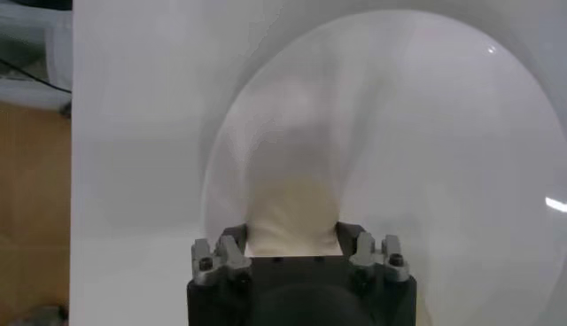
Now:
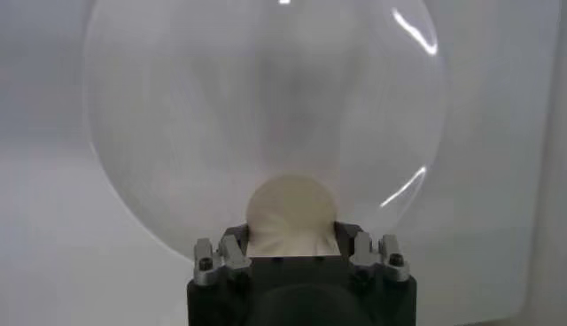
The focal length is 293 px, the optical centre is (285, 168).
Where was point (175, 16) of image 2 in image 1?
[288, 122]
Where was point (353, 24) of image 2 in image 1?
[465, 124]
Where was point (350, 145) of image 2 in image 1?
[455, 249]
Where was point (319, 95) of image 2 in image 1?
[425, 196]
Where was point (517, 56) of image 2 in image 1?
out of view
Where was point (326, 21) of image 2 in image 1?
[437, 121]
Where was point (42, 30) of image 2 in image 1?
[163, 137]
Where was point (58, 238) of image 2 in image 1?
out of view
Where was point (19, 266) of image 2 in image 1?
out of view
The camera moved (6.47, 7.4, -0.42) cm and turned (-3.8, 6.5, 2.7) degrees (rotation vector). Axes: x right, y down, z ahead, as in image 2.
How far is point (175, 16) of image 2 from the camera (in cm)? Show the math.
In image 1: (288, 122)
Lens distortion: small
Corrected for the turn = (288, 122) rotated by (3.8, -6.5, -2.7) degrees = (252, 102)
Parallax in y = 102 − 16 = 86 px
Pixels from centre = 102 − 168 = -66 px
Depth = (focal length × move down − pixels from centre × move ahead) ÷ parallax = (293 × 7.4 − (-66) × (-0.42)) ÷ 86 = (2168.2 − 27.72) ÷ 86 = 2140.48 ÷ 86 = 24.9 cm
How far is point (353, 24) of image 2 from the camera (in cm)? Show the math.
In image 1: (465, 124)
Lens distortion: small
Corrected for the turn = (465, 124) rotated by (3.8, -6.5, -2.7) degrees = (421, 100)
Parallax in y = 100 − 24 = 76 px
Pixels from centre = 100 − 168 = -68 px
Depth = (focal length × move down − pixels from centre × move ahead) ÷ parallax = (293 × 7.4 − (-68) × (-0.42)) ÷ 76 = (2168.2 − 28.56) ÷ 76 = 2139.64 ÷ 76 = 28.2 cm
